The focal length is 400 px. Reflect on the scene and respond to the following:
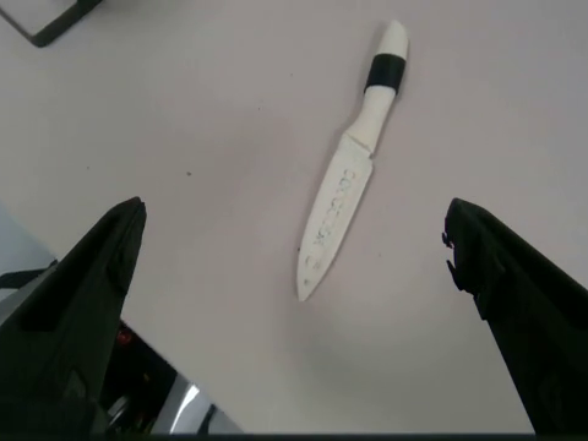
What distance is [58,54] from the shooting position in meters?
0.269

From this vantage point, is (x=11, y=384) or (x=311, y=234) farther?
(x=311, y=234)

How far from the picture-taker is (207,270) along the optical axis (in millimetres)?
248

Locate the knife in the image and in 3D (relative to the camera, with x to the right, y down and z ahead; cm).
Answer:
[341,208], at (2.9, -0.7, 25.3)

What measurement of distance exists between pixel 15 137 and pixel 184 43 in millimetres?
132

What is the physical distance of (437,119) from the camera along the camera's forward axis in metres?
0.266

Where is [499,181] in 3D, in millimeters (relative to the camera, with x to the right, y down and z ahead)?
(130, -25, 260)

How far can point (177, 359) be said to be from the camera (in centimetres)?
24.0

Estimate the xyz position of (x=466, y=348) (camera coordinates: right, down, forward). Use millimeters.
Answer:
(102, 76, 243)

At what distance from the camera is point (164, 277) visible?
0.247m

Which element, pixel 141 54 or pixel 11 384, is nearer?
pixel 11 384

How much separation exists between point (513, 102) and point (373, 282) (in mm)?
151

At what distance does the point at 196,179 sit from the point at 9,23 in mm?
182

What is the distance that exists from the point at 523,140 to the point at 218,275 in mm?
214

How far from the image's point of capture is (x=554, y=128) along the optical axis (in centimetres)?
26.7

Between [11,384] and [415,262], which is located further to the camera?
[415,262]

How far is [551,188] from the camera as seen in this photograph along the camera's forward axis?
26.0 centimetres

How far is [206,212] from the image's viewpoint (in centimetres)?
25.3
